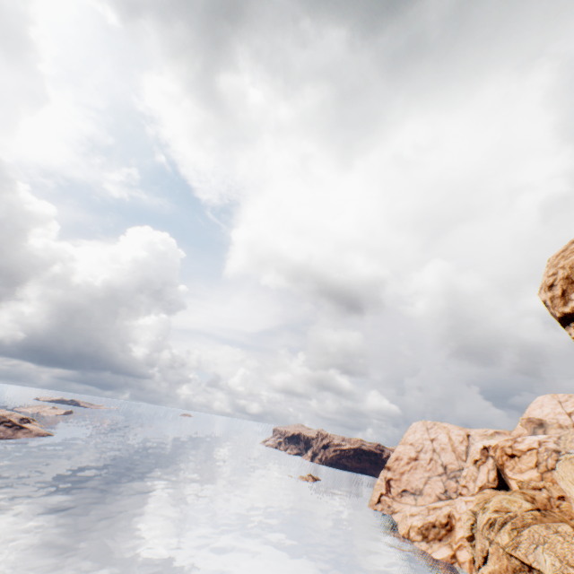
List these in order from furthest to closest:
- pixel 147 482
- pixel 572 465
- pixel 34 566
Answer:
pixel 147 482 → pixel 572 465 → pixel 34 566

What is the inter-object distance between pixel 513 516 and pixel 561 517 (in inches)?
293

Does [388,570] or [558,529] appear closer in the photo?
[558,529]

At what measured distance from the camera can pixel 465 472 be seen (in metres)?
76.4

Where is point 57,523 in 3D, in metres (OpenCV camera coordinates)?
(-38.90, 40.12, 48.72)

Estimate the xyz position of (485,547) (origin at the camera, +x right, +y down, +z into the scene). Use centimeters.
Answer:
(3379, 4431, 4881)

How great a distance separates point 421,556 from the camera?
59406mm

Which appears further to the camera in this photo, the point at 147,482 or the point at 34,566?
the point at 147,482

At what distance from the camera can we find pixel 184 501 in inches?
2670

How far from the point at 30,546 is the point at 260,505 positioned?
158 feet

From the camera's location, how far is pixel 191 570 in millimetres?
41688

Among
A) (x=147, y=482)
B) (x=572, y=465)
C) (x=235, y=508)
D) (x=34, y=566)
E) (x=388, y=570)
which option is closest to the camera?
(x=34, y=566)

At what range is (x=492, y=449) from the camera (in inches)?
2753

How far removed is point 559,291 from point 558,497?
6691cm

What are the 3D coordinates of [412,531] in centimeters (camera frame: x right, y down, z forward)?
(2956, 5775, 6781)

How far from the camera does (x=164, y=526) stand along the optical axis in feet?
177

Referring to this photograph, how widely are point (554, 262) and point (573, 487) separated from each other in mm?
58150

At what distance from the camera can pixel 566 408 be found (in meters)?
79.6

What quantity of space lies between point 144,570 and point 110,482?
4173cm

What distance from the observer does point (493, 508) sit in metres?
52.0

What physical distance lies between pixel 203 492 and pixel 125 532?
30.2 m

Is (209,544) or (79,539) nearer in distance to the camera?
(79,539)

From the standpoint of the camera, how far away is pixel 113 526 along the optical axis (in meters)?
50.6
